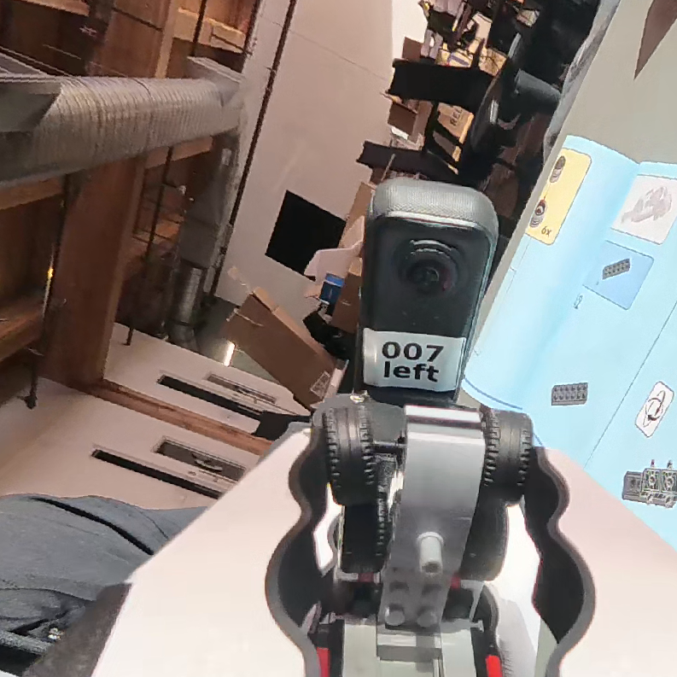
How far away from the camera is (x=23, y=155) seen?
3738 mm

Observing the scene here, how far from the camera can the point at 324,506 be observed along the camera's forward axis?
12.8 centimetres

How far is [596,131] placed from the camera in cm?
42.2

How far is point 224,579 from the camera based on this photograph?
91mm

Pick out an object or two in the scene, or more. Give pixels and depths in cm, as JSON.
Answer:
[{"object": "truck", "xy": [418, 619], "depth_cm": 15.0}]

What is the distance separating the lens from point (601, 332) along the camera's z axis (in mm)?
280
